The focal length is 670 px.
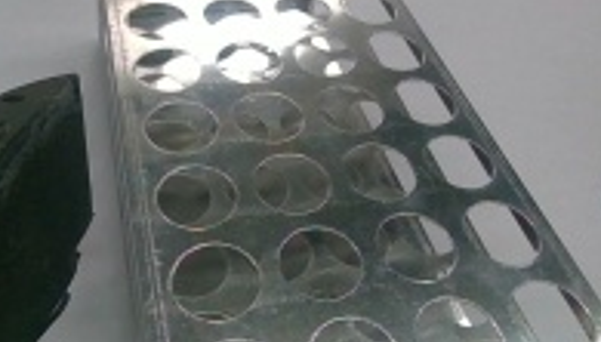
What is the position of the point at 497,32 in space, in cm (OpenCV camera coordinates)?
(10.5, -7.4, 35.3)

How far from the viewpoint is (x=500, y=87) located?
0.323 m

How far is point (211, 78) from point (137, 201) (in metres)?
0.048

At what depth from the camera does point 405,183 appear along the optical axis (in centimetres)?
17.3

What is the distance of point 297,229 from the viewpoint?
0.518ft

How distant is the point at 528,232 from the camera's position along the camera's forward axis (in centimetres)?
17.2

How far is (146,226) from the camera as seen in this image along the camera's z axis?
0.153 m

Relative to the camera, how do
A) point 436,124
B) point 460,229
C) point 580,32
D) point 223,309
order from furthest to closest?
point 580,32 > point 436,124 > point 460,229 > point 223,309

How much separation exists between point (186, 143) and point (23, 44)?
0.545 ft

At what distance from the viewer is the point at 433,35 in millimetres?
344

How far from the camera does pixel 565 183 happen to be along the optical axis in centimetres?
28.6

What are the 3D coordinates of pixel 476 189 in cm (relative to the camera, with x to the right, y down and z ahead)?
(4.5, 0.4, 17.5)

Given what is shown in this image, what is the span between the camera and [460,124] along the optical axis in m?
0.191

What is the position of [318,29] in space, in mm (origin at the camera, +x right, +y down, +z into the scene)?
(6, -45, 211)

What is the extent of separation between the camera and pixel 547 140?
30.2 centimetres

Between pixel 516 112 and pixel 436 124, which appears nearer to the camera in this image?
pixel 436 124

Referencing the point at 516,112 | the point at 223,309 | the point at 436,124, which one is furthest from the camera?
the point at 516,112

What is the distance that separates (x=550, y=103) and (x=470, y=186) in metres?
0.156

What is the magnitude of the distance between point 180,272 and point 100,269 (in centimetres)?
9.2

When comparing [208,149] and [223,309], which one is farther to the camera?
[208,149]

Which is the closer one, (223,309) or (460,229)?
(223,309)

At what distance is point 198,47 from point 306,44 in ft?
0.109

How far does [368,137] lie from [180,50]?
61mm
